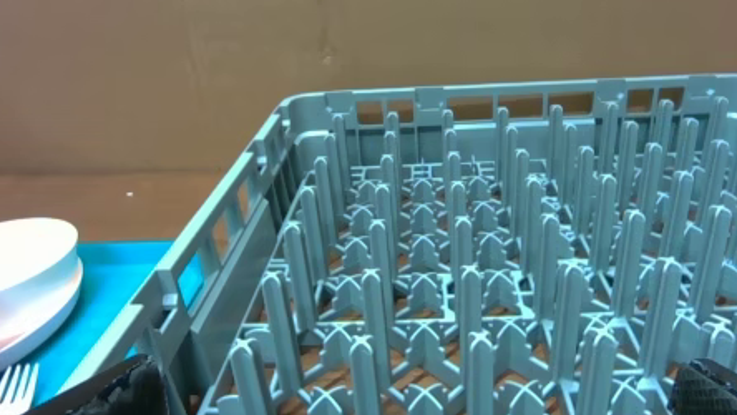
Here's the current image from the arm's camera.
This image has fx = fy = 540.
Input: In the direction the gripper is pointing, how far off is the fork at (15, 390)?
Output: 173mm
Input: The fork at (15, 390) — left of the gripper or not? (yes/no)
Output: Yes
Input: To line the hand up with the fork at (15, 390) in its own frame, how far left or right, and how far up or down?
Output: Left by 249mm, down by 179mm
